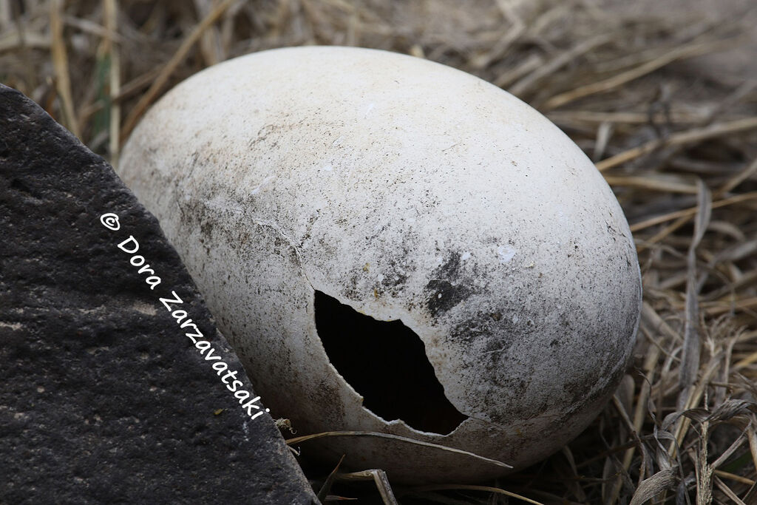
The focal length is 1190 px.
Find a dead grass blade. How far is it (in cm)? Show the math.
Position in the image: (392, 438)
Opposite edges: (287, 439), (511, 466)
Apparent span = √((511 − 287)² + (466 − 439)²) = 226 px
Real span ≈ 4.0 cm
Distance = focal length × real span ÷ apparent span = 1190 × 4.0 ÷ 226 = 21.1 cm
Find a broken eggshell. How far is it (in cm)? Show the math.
Position in the image: (396, 251)
Opposite edges: (161, 100), (608, 395)
Apparent span = √((608 − 161)² + (395 − 100)²) = 536 px
Real span ≈ 9.6 cm
Distance = focal length × real span ÷ apparent span = 1190 × 9.6 ÷ 536 = 21.3 cm
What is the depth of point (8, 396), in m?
0.193
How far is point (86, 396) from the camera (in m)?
0.195
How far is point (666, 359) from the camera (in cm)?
26.2
